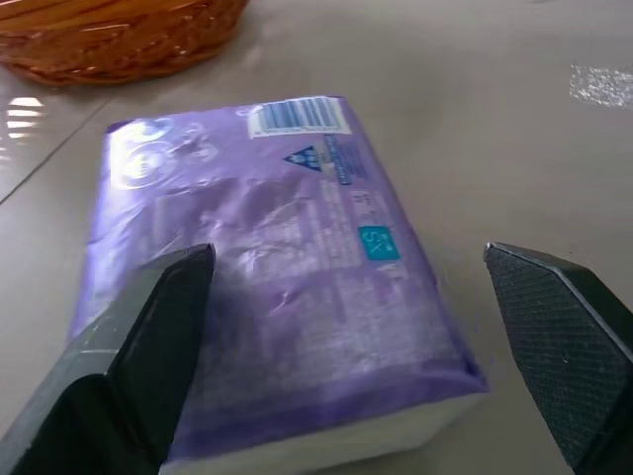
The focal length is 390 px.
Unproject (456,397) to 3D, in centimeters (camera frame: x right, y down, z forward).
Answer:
(2.8, 3.1, 7.7)

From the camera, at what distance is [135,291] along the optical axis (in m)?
0.074

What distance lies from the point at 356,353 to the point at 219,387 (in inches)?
1.14

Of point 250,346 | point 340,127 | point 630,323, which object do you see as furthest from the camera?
point 340,127

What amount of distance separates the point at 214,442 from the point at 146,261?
0.046 m

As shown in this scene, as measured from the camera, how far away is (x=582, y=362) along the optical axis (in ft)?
0.216

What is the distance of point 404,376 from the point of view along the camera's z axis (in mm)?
78

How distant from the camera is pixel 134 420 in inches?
2.43

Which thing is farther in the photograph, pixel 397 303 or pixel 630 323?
pixel 397 303

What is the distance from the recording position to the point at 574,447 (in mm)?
68

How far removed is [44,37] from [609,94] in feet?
1.025

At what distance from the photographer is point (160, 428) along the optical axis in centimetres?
6.8

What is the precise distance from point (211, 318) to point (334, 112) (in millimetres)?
81

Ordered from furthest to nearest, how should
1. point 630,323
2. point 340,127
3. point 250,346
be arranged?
1. point 340,127
2. point 250,346
3. point 630,323

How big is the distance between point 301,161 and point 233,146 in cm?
2.2

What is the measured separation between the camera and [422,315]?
0.086 m

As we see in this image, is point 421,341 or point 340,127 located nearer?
point 421,341

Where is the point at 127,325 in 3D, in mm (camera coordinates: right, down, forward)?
(-31, 14, 64)

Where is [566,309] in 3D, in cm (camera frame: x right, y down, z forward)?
(4.5, 1.3, 6.9)

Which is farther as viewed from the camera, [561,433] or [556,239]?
[556,239]

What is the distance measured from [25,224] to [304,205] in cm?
14.7

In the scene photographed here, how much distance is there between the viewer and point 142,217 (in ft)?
0.343

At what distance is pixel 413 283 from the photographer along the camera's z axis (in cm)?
9.2
